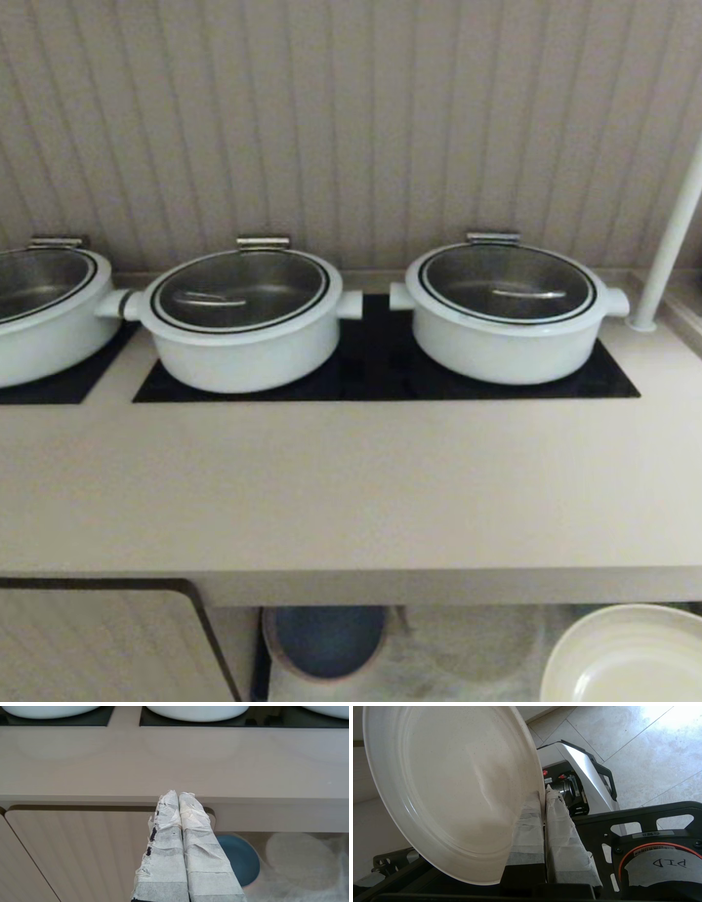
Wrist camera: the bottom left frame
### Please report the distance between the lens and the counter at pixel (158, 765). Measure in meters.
About 0.469m from the camera.

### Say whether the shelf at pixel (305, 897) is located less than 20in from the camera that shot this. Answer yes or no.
No

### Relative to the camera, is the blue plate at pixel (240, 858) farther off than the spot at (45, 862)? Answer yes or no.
Yes

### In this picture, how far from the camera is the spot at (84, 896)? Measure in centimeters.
About 62.1cm.

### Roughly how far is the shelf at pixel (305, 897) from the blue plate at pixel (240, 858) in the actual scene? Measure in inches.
roughly 8.9in

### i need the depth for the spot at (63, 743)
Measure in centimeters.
Looks like 52.1cm.

